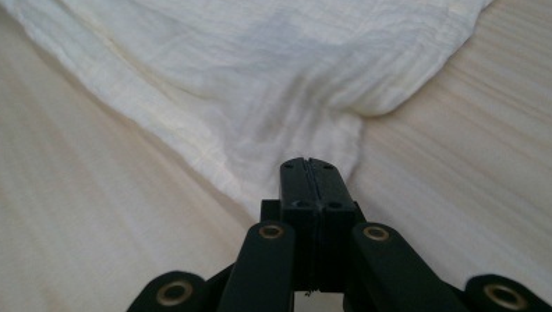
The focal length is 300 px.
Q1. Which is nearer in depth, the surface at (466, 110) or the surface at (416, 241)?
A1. The surface at (416, 241)

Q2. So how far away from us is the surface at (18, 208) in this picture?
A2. 142mm

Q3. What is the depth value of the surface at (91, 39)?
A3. 182mm

